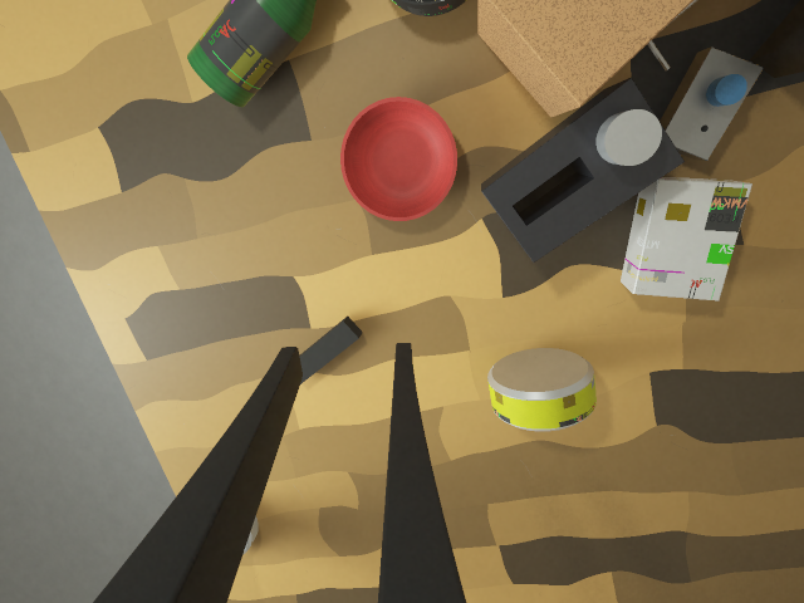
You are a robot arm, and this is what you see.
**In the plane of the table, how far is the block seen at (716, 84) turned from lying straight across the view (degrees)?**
69 degrees

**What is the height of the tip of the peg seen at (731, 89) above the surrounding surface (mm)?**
13 mm

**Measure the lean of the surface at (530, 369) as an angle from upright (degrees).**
0 degrees

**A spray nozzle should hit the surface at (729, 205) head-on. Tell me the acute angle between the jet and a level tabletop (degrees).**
90 degrees

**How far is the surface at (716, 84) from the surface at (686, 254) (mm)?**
115 mm

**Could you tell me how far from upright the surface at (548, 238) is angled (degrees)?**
90 degrees

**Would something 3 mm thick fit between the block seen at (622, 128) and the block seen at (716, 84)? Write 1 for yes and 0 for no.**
1

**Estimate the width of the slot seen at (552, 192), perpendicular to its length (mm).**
18 mm

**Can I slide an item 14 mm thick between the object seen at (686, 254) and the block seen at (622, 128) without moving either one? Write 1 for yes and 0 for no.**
0

